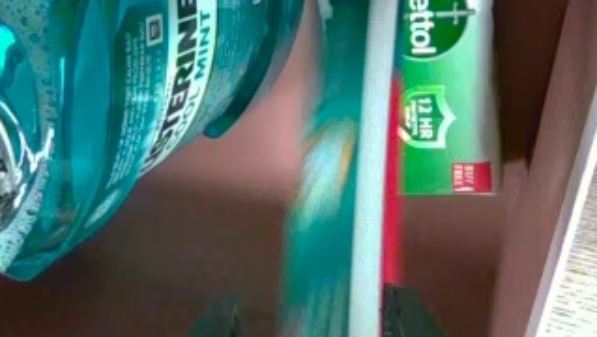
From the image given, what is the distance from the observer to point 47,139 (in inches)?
4.20

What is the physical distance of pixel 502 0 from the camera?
199 mm

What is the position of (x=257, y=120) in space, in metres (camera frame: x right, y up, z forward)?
(-0.017, 0.020, 0.246)

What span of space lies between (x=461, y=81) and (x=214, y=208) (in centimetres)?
12.8

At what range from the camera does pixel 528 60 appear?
0.204 metres

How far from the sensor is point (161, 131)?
14.5 centimetres

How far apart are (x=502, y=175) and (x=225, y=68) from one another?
0.113 metres

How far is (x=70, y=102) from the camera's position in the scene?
0.107 meters

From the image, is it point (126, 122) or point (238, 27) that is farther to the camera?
point (238, 27)

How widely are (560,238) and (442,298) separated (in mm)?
119

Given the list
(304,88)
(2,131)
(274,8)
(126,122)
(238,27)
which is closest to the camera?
(2,131)

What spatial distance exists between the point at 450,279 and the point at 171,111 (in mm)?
146

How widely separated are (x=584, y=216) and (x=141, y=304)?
0.634ft

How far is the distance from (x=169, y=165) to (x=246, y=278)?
6.0 centimetres

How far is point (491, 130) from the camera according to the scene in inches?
7.56

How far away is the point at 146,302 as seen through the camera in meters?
0.291

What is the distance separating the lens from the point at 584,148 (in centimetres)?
12.6

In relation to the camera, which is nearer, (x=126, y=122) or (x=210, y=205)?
(x=126, y=122)

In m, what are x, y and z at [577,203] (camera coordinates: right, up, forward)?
(0.059, -0.007, 0.130)

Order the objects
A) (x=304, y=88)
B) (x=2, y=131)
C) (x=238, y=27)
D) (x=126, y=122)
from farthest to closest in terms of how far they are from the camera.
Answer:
(x=304, y=88)
(x=238, y=27)
(x=126, y=122)
(x=2, y=131)

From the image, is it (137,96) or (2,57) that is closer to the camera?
(2,57)

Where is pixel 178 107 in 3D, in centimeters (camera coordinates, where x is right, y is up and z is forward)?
(-3.0, 1.5, 15.0)

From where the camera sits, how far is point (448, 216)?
0.773ft
